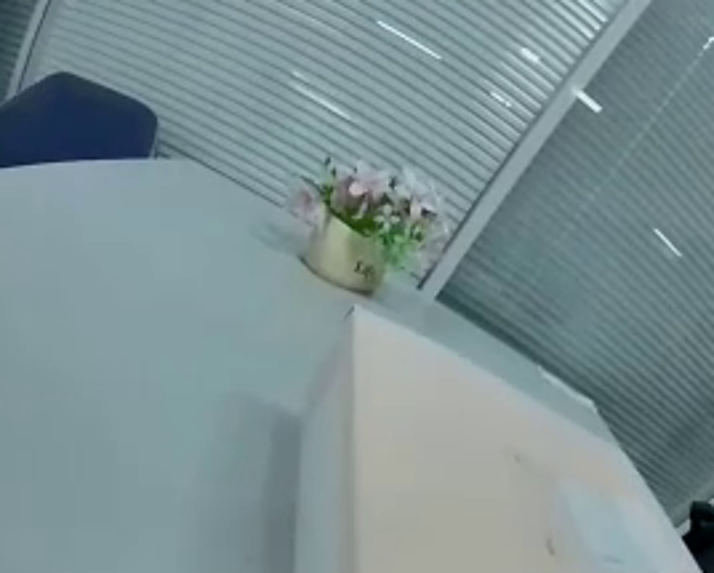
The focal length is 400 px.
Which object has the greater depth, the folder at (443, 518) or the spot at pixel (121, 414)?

The spot at pixel (121, 414) lies farther out.

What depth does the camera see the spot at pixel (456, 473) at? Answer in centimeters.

The depth is 11.2 cm.

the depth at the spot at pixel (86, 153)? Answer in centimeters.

Around 66.9 cm.

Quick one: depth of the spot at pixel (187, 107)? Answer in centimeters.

I'd estimate 80.2 cm.

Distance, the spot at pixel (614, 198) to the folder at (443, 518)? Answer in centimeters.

approx 82.1 cm

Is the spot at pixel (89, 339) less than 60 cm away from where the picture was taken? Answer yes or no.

yes

